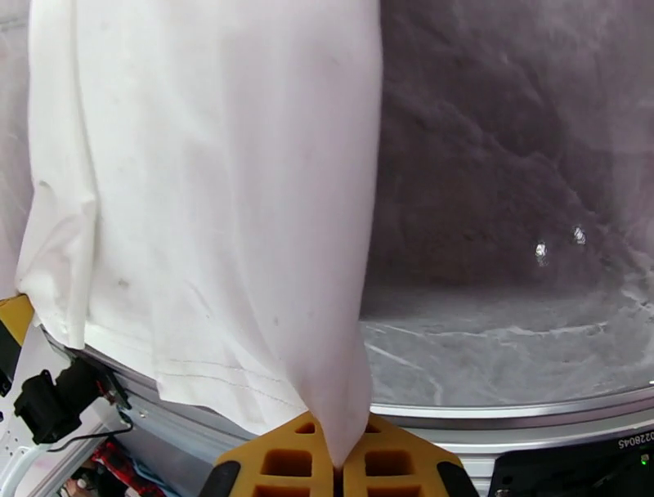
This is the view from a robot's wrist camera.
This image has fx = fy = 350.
From where the picture was taken, point column 272, row 299 is about 5.7 in away.
The camera is separated from point column 140, row 304 by 8.0 in.
The range from the camera to point column 451, row 94 is 3.6 in.
The camera sees point column 494, row 293 at a depth of 4.4 in.
